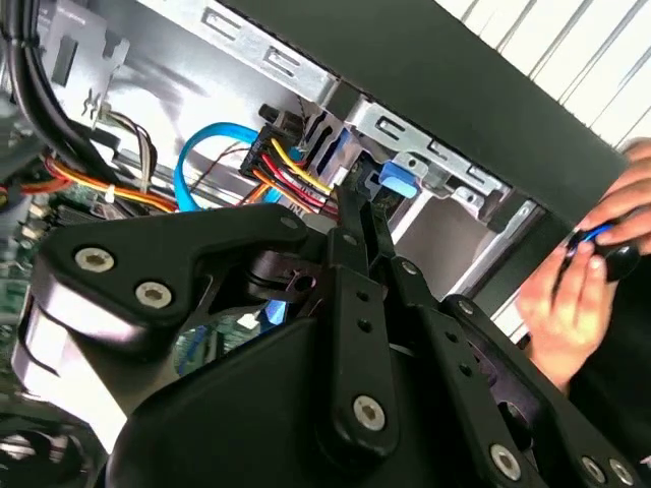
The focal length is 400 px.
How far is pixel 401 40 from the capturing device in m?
0.134

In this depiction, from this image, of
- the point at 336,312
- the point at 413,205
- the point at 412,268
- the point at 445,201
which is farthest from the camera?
the point at 445,201

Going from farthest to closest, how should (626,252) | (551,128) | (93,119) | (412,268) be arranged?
(626,252) > (93,119) > (551,128) > (412,268)

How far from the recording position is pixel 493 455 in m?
0.065

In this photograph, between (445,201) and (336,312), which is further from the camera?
(445,201)

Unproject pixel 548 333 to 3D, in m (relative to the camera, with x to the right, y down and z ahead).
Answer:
(0.241, 0.099, 0.428)

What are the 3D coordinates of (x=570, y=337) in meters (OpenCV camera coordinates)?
(0.253, 0.098, 0.410)

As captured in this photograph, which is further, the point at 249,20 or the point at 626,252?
the point at 626,252

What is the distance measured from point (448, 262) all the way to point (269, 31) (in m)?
0.163

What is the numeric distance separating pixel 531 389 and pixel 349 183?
11.5 centimetres

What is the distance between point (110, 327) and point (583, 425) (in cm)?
9.8

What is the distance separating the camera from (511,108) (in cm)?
15.2

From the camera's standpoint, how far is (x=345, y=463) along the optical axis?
0.060 meters

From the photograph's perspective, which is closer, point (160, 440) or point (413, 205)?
point (160, 440)

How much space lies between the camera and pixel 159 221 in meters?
0.086

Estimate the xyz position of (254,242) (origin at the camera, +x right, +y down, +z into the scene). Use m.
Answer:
(-0.017, 0.000, 0.099)

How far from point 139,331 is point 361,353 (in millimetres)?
39

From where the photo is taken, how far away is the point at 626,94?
346mm

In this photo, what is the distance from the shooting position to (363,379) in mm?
69

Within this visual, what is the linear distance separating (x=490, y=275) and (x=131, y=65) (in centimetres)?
26.9

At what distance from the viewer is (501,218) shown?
0.183 meters

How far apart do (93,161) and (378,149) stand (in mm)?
150

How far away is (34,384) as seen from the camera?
3.07 inches
